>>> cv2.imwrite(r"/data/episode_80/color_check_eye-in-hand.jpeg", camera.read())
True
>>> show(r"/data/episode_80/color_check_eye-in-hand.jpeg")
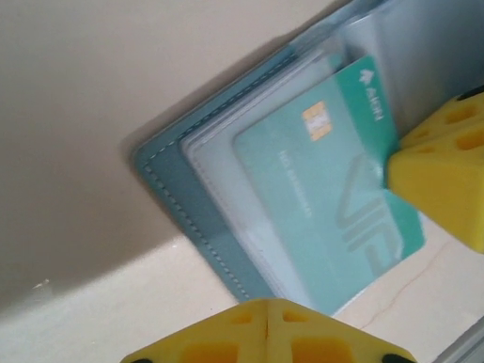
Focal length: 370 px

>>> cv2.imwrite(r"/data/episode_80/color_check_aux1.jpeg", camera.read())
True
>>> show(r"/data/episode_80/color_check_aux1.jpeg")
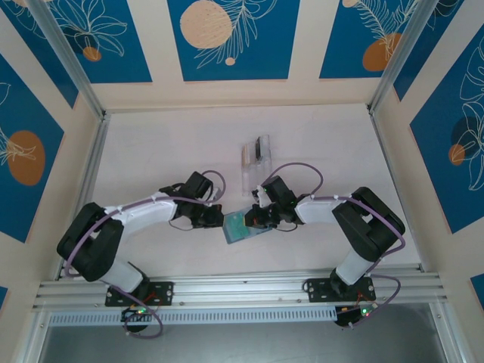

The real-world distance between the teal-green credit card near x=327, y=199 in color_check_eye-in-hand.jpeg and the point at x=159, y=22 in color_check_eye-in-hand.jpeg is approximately 7.8 cm.
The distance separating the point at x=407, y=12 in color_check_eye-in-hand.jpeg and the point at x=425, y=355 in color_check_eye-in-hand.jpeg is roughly 19.8 cm.
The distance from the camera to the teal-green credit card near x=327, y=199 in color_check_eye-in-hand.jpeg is 13.0 cm.
